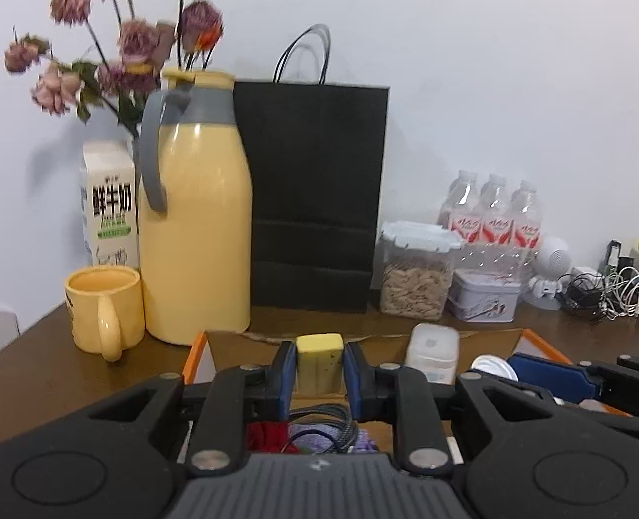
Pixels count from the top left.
Looking at pixel (623, 218) and pixel (388, 259), the camera sits closer to pixel (388, 259).
Looking at pixel (21, 368) and pixel (87, 180), the camera sits closer to pixel (21, 368).
Looking at pixel (238, 64) and pixel (267, 347), the camera sits closer to pixel (267, 347).
